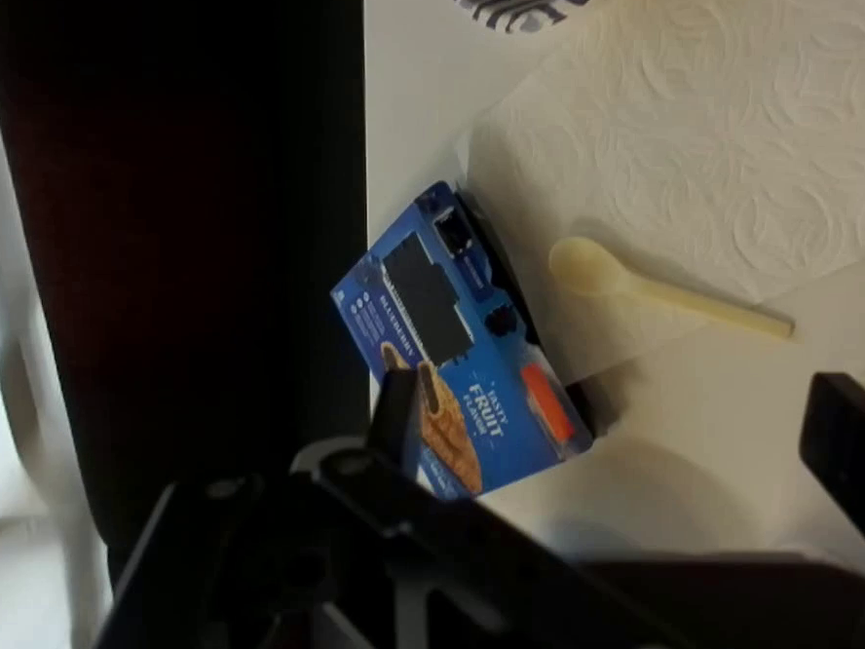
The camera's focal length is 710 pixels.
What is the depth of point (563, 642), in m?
0.07
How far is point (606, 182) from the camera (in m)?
0.42
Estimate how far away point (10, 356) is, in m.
1.18
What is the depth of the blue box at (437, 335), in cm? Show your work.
Actual span: about 19.5 cm
Opposite edges: (384, 234), (514, 481)
Span in pixels = sqrt((514 - 384)^2 + (481 - 234)^2) = 279 px
Depth = focal length * actual span / span in pixels = 710 * 19.5 / 279 = 49.6 cm
